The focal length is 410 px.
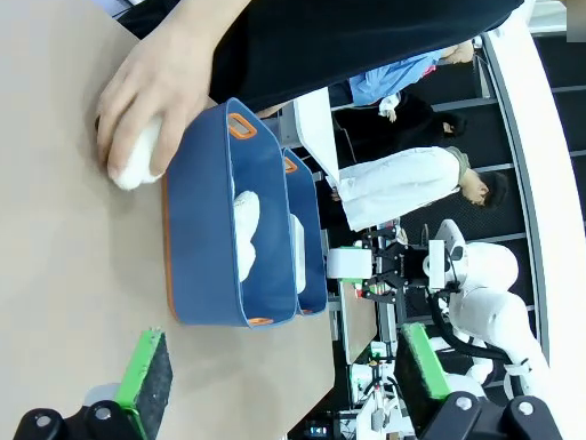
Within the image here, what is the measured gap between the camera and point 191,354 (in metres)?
0.50

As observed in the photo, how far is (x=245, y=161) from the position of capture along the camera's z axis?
2.165ft

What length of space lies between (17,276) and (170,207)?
0.23 meters

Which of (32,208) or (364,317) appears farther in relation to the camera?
(364,317)

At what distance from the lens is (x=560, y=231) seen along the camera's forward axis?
3879 mm

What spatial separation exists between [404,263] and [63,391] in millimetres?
575

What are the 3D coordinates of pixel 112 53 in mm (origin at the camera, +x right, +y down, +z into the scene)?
(-206, -193, 419)

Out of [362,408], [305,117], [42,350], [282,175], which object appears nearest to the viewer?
[42,350]

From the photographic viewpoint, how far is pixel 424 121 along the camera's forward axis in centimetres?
295.4

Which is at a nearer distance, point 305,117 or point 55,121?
point 55,121

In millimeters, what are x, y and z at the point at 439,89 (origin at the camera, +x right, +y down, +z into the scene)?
(1686, -1502, 4420)

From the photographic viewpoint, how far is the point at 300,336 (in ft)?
2.94

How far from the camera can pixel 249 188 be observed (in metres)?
0.67

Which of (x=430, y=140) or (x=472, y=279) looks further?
(x=430, y=140)

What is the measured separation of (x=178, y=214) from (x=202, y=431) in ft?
0.93

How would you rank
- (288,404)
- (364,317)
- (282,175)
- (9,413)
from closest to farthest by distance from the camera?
(9,413), (282,175), (288,404), (364,317)

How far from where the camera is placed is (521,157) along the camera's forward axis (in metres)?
4.01

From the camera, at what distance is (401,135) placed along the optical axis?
3005 mm

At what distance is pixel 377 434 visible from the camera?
218.6cm

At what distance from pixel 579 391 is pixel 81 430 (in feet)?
17.60

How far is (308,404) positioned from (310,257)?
0.35 metres

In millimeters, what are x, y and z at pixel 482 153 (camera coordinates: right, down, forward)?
(2114, -742, 4257)

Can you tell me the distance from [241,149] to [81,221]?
0.33 metres
